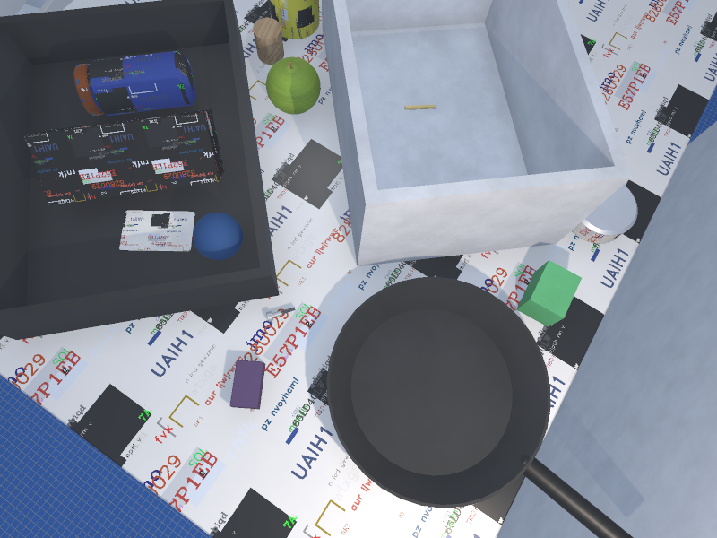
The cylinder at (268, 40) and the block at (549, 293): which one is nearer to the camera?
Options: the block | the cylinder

the block

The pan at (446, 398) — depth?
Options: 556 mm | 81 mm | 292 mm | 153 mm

556 mm

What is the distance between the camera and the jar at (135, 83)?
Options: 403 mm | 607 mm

607 mm

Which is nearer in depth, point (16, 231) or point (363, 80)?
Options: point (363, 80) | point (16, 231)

point (16, 231)

